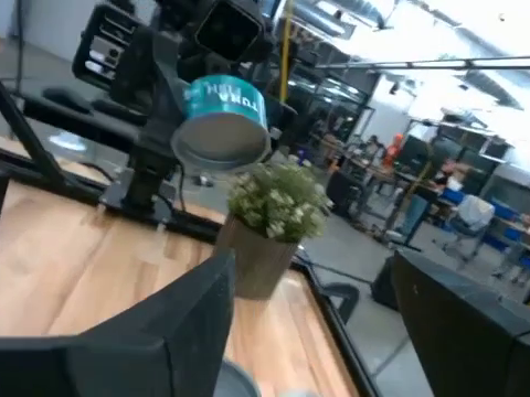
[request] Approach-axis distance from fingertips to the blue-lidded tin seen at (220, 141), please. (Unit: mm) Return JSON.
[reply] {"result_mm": 143}
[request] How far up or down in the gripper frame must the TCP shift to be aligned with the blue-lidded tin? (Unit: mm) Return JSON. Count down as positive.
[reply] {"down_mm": -9}
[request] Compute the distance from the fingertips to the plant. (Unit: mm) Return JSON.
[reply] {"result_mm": 405}
